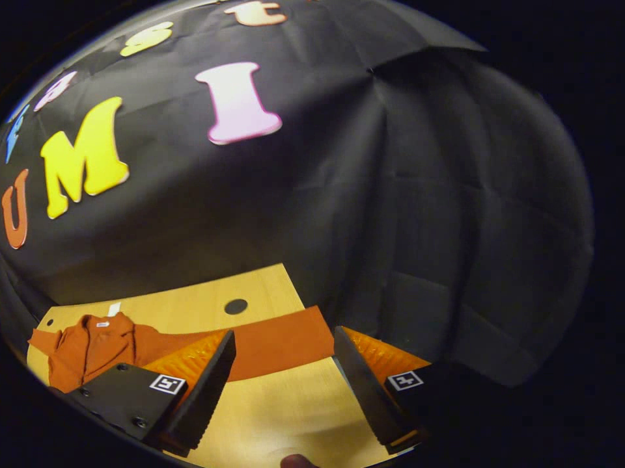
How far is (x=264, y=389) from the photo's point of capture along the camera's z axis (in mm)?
213

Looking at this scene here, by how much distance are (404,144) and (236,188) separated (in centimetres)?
48.6

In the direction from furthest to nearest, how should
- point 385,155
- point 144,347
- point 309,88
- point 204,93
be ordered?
point 385,155 → point 309,88 → point 204,93 → point 144,347

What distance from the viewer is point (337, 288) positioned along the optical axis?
668 millimetres

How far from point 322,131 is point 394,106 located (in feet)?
0.85

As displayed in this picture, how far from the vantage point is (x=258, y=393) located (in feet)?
0.67

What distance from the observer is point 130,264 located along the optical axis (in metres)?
0.39

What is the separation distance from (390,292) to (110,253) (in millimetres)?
908

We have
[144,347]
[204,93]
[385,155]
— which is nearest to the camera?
[144,347]

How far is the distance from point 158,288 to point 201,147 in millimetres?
456

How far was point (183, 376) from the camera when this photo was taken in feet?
0.20

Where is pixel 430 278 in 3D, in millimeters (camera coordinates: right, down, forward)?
(378, 154, 573)

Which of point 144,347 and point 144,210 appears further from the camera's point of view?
point 144,210

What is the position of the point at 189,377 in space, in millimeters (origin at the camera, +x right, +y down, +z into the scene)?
(-53, 75, 60)

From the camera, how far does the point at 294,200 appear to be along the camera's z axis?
0.52m

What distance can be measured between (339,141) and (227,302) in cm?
53.8

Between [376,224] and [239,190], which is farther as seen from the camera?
[376,224]

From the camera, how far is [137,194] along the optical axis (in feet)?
1.14

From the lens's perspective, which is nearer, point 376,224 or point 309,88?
point 309,88

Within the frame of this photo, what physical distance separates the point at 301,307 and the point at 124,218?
1.571 ft

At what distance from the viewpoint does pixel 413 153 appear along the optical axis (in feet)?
1.66

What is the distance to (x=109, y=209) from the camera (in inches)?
12.61

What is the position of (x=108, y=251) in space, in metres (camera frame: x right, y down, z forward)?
(-0.536, 0.051, 0.350)
